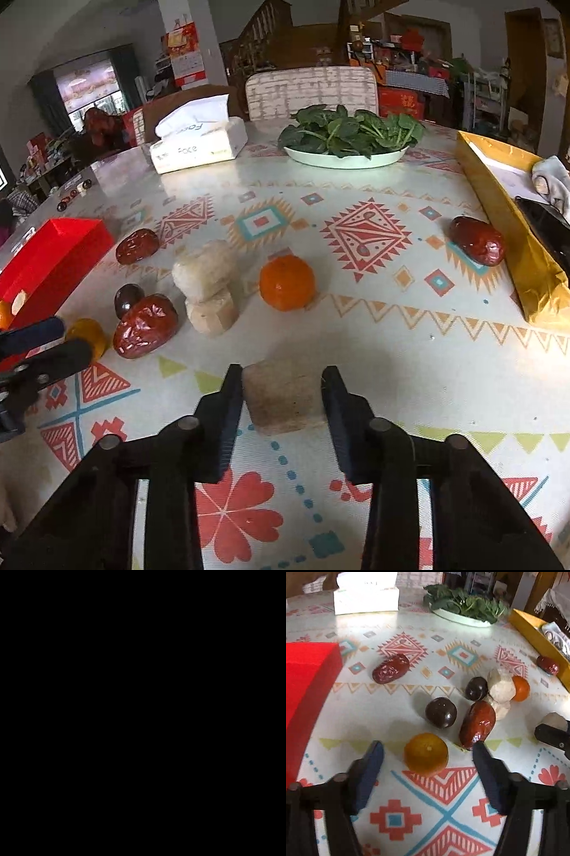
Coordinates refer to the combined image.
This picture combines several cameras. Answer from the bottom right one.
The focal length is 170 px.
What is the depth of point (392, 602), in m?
0.306
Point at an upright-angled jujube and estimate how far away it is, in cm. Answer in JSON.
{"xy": [477, 723], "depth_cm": 13.4}
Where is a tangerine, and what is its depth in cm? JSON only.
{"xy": [426, 754], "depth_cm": 10.8}
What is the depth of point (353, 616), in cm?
29.4
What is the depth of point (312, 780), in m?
0.101
